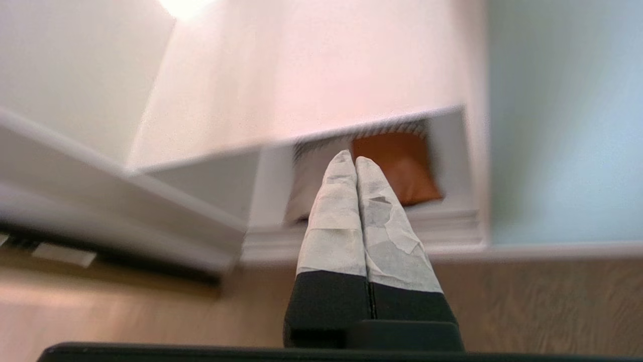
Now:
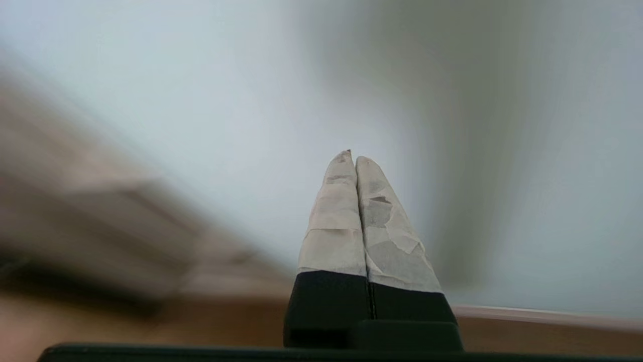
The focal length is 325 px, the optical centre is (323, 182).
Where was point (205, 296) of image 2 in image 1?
[261, 263]
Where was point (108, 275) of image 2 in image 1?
[173, 250]
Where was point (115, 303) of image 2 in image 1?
[184, 276]
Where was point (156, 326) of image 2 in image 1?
[222, 294]
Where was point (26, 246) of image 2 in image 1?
[102, 228]
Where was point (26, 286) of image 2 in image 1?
[109, 264]
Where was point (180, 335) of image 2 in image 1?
[244, 299]
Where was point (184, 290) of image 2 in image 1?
[242, 259]
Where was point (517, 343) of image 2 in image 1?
[580, 278]
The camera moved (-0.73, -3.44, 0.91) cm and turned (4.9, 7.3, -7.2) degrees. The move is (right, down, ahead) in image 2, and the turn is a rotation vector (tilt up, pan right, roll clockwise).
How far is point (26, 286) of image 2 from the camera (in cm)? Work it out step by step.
In image 1: (109, 264)
Lens distortion: small
With the camera's turn undone = (109, 264) rotated by (-4.9, -7.3, 7.2) degrees = (26, 270)
Parallax in y = 270 - 286 = -16 px
Pixels from centre = 270 - 182 = 88 px
Depth = (focal length · move down - pixels from centre · move ahead) / parallax = (325 · (-3.44) - 88 · 0.91) / (-16) = (-1118 - 80.08) / (-16) = -1198.08 / (-16) = 74.9 cm
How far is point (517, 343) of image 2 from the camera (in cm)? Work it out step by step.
In image 1: (580, 278)
Lens distortion: small
With the camera's turn undone = (580, 278) rotated by (-4.9, -7.3, 7.2) degrees = (511, 327)
Parallax in y = 327 - 343 = -16 px
Pixels from centre = 327 - 182 = 145 px
Depth = (focal length · move down - pixels from centre · move ahead) / parallax = (325 · (-3.44) - 145 · 0.91) / (-16) = (-1118 - 131.95) / (-16) = -1249.95 / (-16) = 78.1 cm
